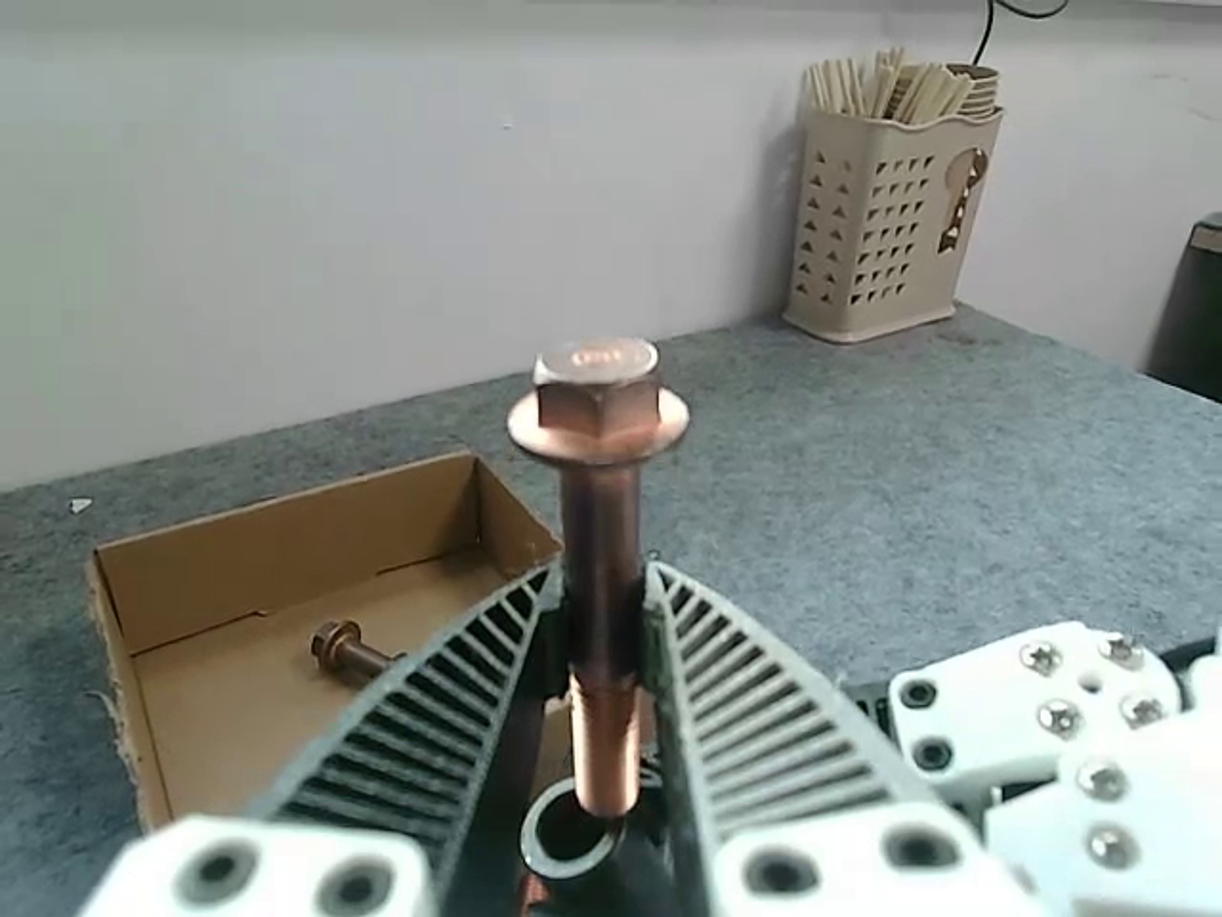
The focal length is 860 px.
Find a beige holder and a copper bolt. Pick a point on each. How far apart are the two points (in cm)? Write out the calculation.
Beige holder: at (888, 191), depth: about 60.0 cm
Copper bolt: at (596, 497), depth: about 10.7 cm
Gap across the image: about 27.2 cm
Depth gap = 60.0 - 10.7 = 49.3 cm
Straight-line distance = sqrt(gap across the image^2 + depth gap^2) = sqrt(27.2^2 + 49.3^2) = 56.3 cm
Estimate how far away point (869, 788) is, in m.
0.084
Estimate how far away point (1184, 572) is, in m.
0.431
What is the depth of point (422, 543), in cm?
39.2
